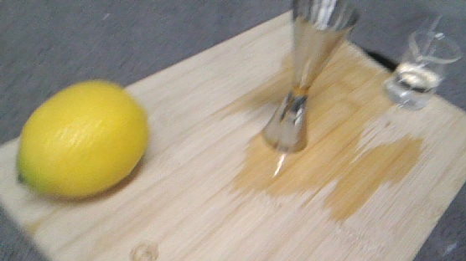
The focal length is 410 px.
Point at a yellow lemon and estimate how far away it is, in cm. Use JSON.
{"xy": [85, 138], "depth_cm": 24.7}
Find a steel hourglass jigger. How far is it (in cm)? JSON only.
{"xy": [312, 50], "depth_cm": 28.2}
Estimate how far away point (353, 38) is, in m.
0.54
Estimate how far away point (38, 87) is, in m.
0.37
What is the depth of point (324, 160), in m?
0.36
